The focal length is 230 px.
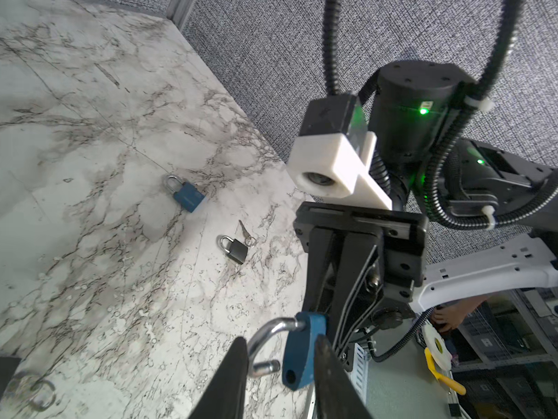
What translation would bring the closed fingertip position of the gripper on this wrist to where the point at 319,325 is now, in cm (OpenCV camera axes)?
(2.5, 1.2, 4.6)

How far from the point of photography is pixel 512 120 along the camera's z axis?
1.671 ft

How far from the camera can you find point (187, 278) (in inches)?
12.22

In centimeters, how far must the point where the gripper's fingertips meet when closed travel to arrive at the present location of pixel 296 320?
3.4

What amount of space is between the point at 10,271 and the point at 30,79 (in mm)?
235

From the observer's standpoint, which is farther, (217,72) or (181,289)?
(217,72)

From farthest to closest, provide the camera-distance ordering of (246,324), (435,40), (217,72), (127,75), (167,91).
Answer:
(217,72)
(435,40)
(167,91)
(127,75)
(246,324)

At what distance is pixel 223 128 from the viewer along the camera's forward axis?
20.93 inches

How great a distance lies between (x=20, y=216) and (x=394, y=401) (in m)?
0.667

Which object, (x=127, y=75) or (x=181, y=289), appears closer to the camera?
(x=181, y=289)

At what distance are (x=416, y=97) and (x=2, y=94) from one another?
1.399 feet

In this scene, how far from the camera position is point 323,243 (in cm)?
17.3

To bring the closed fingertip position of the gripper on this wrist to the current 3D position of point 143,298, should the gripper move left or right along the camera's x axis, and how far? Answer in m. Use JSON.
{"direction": "left", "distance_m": 0.155}

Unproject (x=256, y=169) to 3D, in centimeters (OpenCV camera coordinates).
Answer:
(-5.3, -8.6, 54.8)

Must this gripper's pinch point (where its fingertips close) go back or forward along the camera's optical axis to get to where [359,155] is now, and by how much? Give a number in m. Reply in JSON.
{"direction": "forward", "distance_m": 0.045}

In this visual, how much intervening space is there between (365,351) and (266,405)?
0.280 metres

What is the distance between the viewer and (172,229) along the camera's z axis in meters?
0.330

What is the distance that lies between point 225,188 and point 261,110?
0.339 m

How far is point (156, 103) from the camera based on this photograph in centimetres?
42.7

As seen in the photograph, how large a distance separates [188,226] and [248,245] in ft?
0.355

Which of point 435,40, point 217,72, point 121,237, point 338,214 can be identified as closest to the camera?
point 338,214

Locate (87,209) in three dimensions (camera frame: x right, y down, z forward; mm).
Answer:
(-222, 0, 271)

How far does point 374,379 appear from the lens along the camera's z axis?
0.472 meters

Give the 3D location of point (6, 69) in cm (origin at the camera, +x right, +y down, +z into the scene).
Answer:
(-32.5, -15.6, 28.4)

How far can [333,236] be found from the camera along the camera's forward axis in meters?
0.174

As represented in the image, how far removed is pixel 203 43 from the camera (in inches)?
26.11

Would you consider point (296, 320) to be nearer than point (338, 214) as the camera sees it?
Yes
